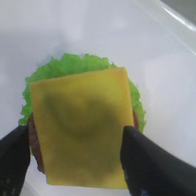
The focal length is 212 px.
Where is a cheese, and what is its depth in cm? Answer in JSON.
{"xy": [83, 126], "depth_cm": 16.9}
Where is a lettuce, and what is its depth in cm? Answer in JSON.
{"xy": [78, 61], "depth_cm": 19.3}
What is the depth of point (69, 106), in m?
0.171
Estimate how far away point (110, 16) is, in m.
0.199
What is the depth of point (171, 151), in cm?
19.2
